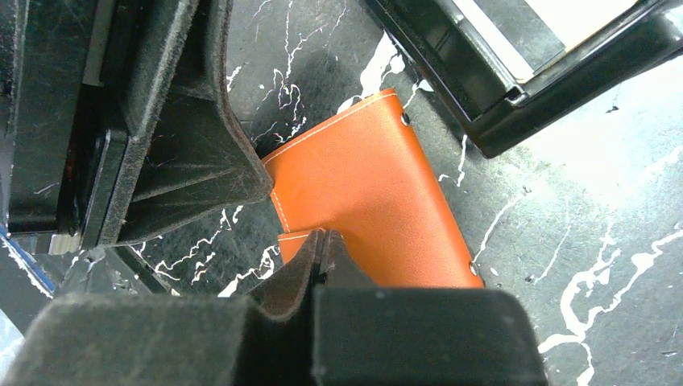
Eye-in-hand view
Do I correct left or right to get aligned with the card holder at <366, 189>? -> right
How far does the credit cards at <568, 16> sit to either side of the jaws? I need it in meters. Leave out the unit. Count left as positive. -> -0.090
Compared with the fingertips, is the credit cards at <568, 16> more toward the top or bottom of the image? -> top
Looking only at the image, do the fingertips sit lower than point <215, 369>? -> no
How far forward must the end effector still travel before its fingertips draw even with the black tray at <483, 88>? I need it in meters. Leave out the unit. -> 0.023
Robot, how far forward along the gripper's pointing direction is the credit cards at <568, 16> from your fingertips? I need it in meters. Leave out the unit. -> 0.046
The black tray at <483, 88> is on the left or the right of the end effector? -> right
